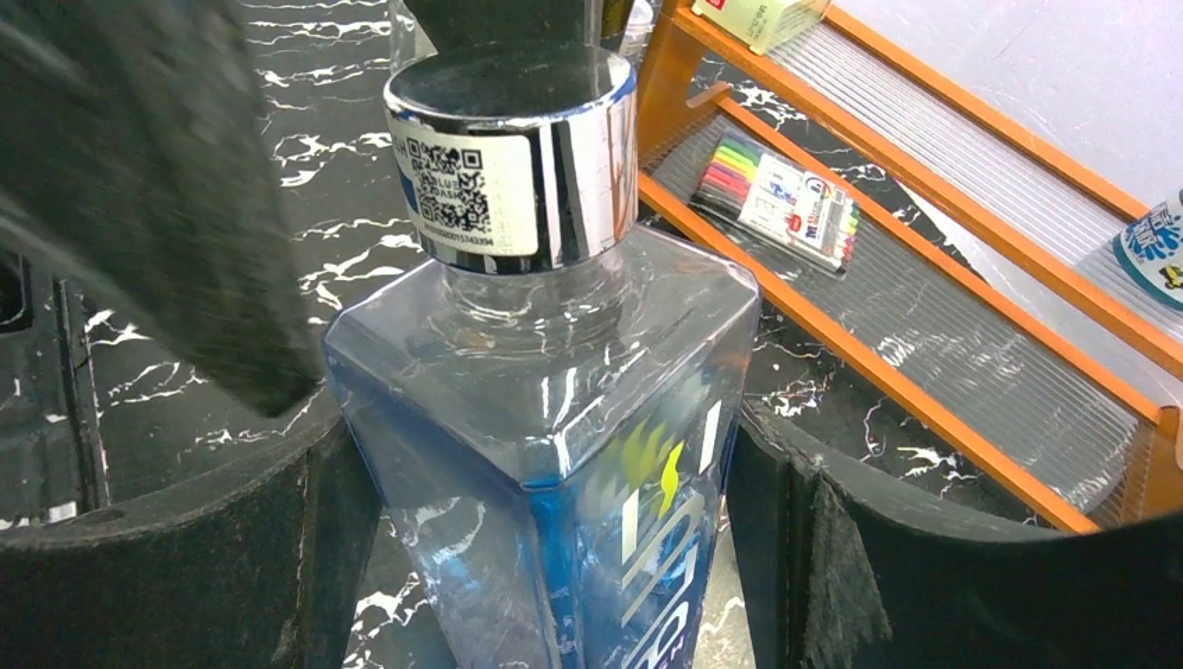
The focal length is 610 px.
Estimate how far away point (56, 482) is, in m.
0.299
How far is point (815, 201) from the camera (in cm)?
52.2
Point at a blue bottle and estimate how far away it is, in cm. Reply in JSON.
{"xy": [540, 361], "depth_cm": 9.3}
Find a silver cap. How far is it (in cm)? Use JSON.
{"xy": [511, 119], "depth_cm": 7.5}
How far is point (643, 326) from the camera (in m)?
0.100
